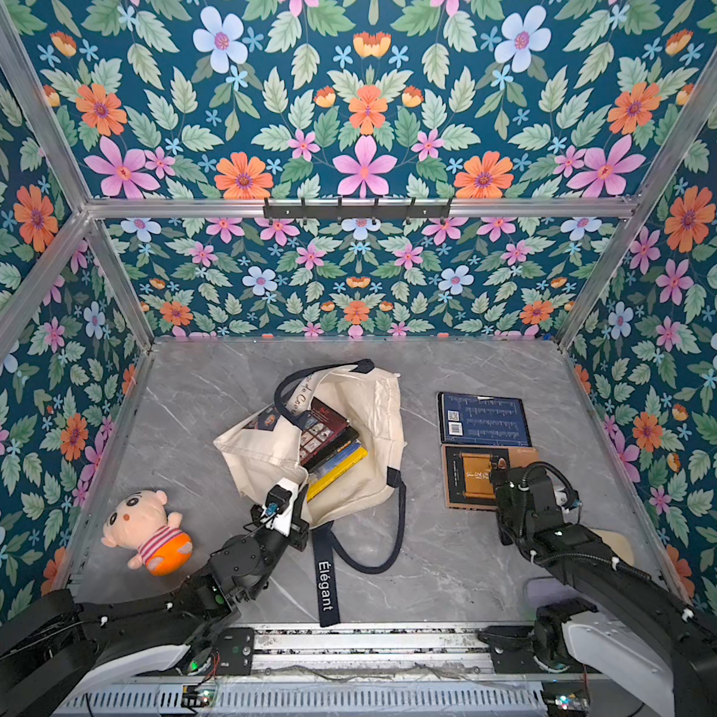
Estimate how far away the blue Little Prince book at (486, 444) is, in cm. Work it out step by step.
Real span ≈ 20.6 cm
Edges: (440, 442), (532, 446)
Span in the image = √((532 - 440)² + (446 - 442)²) = 92 px
Focal length ≈ 440 px
Distance = focal length × real span / span in the image = 440 × 20.6 / 92 = 98.5 cm
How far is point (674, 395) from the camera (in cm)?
88.9
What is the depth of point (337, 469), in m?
0.929
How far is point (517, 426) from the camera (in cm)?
102.3
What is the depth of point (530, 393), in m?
1.115
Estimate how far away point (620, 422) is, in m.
1.049
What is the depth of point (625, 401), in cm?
102.9
